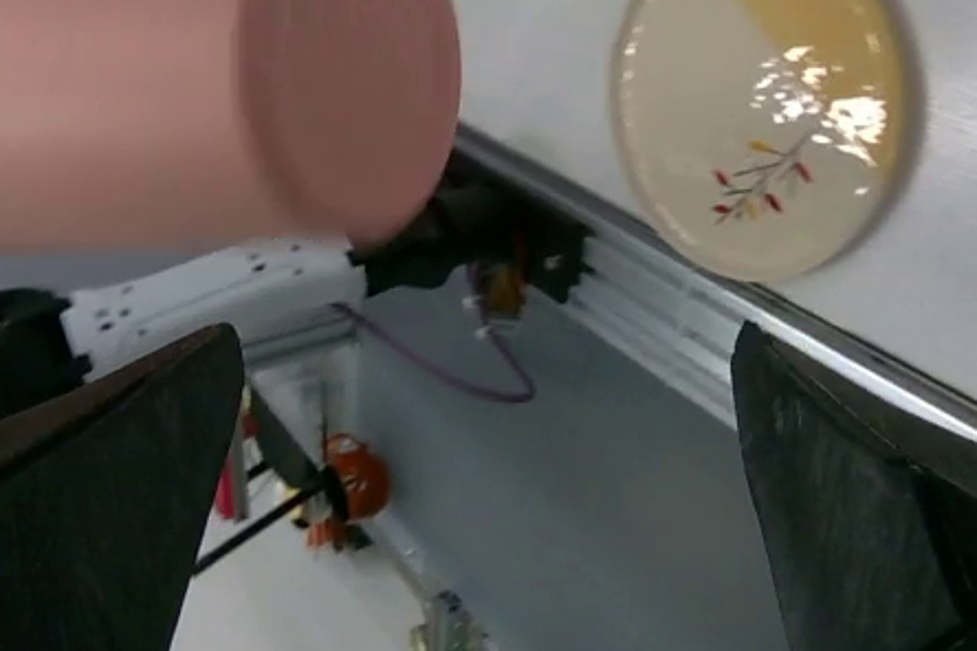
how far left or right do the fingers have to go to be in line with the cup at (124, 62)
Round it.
6 cm to the left or so.
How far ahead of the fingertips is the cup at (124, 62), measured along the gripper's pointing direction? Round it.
Roughly 3 cm ahead of the tips.
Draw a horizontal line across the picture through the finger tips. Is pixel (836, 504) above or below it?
Pixel (836, 504) appears below the finger tips in the picture.
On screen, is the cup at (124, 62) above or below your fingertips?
The cup at (124, 62) appears above the fingertips in the picture.
